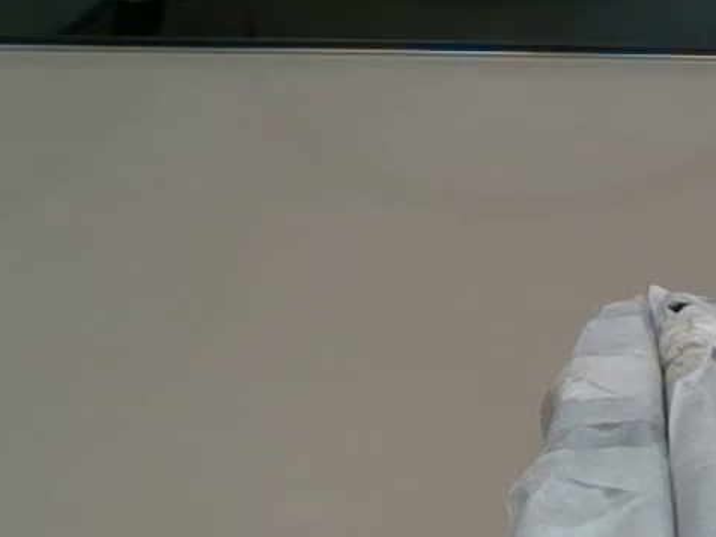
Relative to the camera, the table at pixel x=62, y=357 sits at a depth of 12.2 inches.
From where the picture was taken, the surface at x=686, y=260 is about 11.8 inches away.
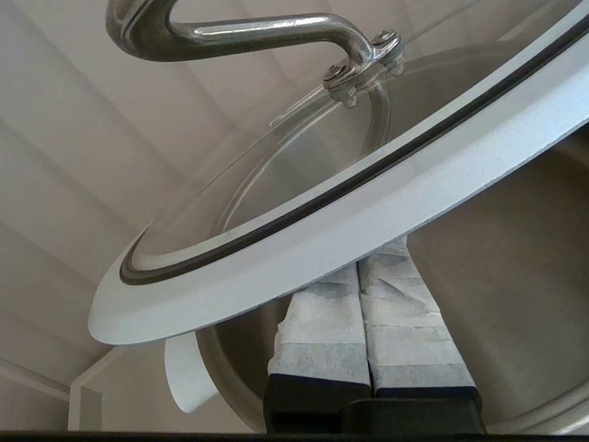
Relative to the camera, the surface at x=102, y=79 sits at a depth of 14.7 inches.
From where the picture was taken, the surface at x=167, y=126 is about 16.1 inches away.
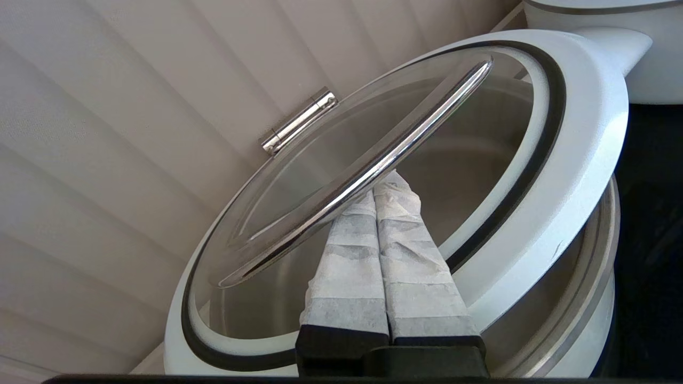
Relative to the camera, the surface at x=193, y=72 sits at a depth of 15.4 inches.
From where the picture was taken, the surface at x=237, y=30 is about 15.6 inches away.
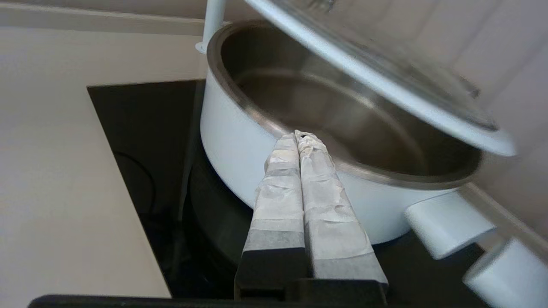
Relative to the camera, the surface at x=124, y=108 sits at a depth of 13.1 inches.
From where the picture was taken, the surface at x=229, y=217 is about 10.4 inches away.
